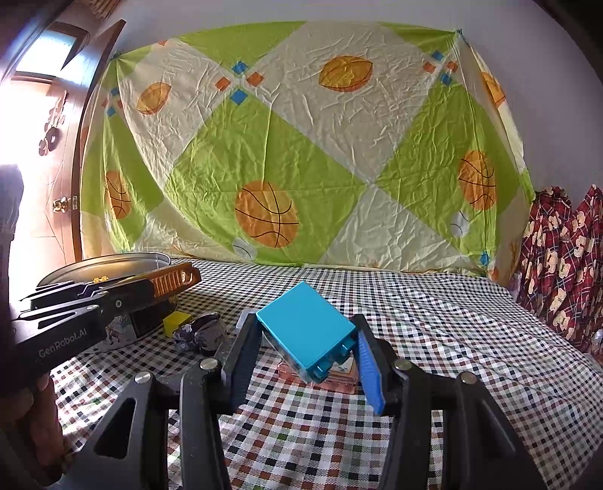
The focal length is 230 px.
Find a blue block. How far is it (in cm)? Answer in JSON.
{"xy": [304, 327], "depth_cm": 10.3}
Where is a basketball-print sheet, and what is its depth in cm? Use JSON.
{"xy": [277, 143], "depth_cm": 48.6}
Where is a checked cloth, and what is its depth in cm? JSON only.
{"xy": [298, 436], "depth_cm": 13.3}
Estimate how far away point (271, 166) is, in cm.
50.0
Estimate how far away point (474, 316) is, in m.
0.304
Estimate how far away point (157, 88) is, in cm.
45.3
